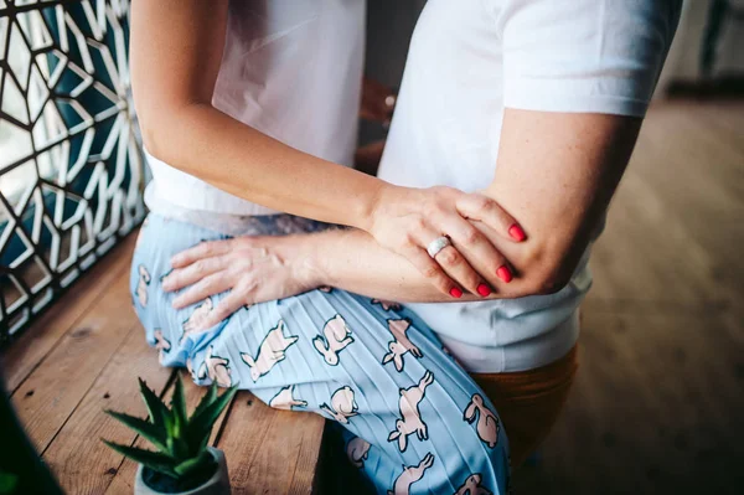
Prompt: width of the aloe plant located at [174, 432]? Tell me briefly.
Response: About 115 mm across.

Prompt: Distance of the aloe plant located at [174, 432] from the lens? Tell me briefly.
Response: Looks like 790 mm.

